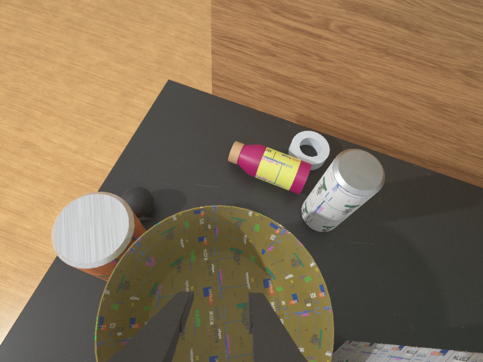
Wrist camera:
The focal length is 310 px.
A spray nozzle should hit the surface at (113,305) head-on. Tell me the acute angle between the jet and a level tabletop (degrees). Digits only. 3
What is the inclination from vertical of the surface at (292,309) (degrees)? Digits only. 19
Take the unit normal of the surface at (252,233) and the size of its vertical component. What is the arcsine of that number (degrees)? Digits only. 8
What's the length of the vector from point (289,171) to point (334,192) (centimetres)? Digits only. 9
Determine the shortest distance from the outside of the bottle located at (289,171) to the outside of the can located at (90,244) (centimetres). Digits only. 14
